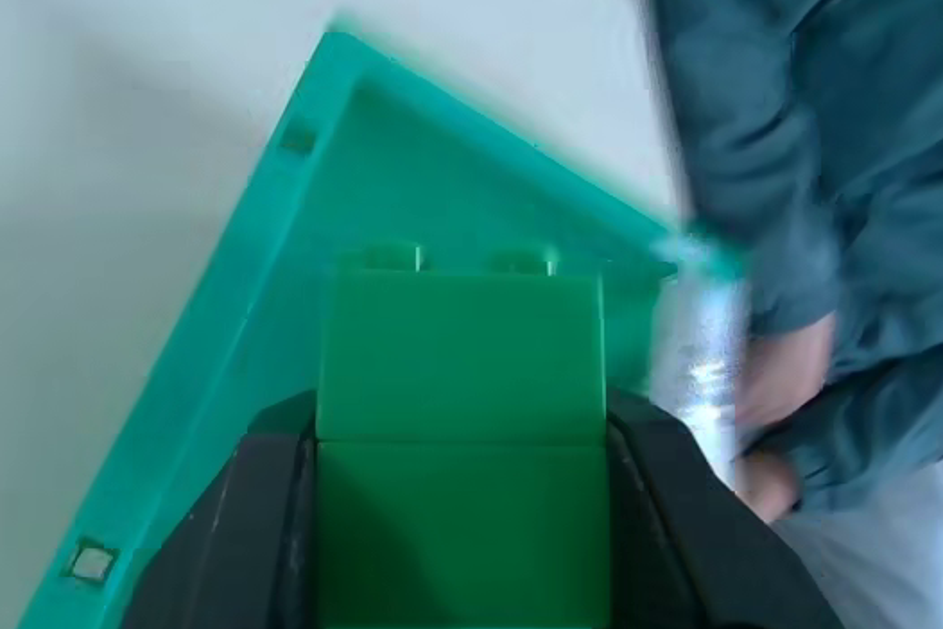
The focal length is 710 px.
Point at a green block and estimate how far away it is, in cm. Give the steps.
Pixel: (449, 536)
Opposite edges: (463, 625), (464, 444)
Size in pixels = sqrt((464 - 463)^2 + (625 - 444)^2) = 181 px
Actual size: about 1.9 cm
Depth = focal length * actual size / size in pixels = 710 * 1.9 / 181 = 7.5 cm
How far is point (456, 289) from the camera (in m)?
0.083
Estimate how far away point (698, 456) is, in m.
0.072
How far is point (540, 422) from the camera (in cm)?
7.9
